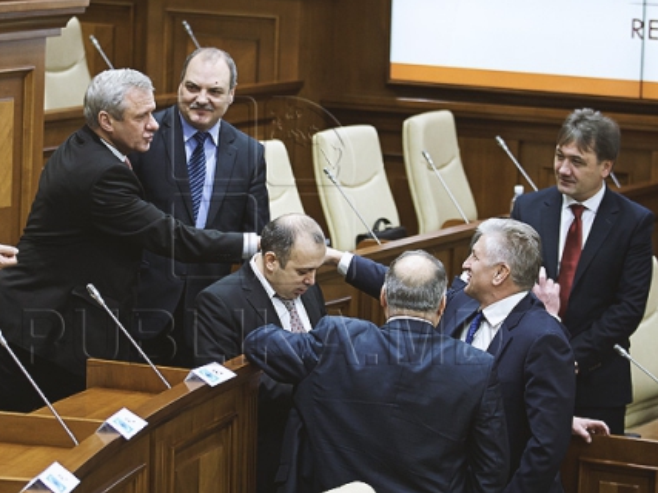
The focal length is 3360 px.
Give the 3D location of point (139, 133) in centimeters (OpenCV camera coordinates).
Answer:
(-47, -28, 829)

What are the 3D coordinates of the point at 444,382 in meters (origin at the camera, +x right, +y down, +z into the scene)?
(0.25, 0.29, 7.24)

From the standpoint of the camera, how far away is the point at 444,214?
14.6 meters

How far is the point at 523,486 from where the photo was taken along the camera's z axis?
7.70 metres

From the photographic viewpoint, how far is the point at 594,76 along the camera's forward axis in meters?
15.6

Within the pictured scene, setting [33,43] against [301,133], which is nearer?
[33,43]

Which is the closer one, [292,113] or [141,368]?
[141,368]

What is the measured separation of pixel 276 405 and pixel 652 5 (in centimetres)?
773

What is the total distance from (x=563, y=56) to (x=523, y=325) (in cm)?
797

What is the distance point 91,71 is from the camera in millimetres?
16632

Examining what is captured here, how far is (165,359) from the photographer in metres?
9.11

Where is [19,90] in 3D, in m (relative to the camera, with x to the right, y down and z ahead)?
(-1.00, -0.51, 10.87)

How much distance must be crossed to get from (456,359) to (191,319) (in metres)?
1.69

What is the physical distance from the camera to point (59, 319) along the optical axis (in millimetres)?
8294

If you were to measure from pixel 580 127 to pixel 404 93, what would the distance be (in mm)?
6849

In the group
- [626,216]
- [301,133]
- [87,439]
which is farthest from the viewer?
[301,133]

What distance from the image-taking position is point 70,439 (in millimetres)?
6817

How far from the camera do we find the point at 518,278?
7898 millimetres

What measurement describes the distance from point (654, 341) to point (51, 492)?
6016 mm

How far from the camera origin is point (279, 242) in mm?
7769

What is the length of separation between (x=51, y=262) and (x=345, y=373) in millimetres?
1255

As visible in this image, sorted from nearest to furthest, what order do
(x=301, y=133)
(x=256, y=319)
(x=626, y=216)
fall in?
(x=256, y=319) → (x=626, y=216) → (x=301, y=133)

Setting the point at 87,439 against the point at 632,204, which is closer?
the point at 87,439
